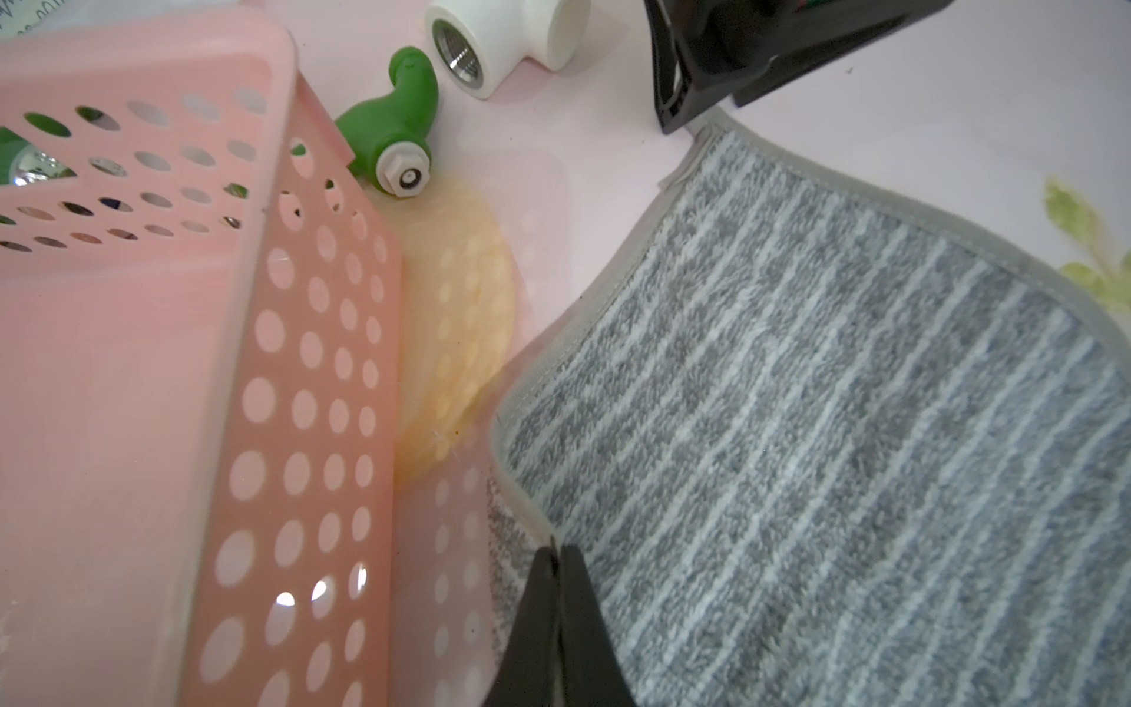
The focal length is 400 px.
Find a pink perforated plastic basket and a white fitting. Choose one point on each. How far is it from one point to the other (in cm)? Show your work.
Pink perforated plastic basket: at (202, 268), depth ≈ 17.1 cm
White fitting: at (485, 33), depth ≈ 16.1 cm
Gap in the image plane ≈ 15.2 cm
Depth gap = 17.1 - 16.1 = 1.0 cm
Distance = √(gap in the image plane² + depth gap²) = √(15.2² + 1.0²) = 15.2 cm
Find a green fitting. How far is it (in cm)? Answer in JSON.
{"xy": [386, 126], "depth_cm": 15.9}
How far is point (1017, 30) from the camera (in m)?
0.181
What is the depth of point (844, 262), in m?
0.149
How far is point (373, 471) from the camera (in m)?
0.128
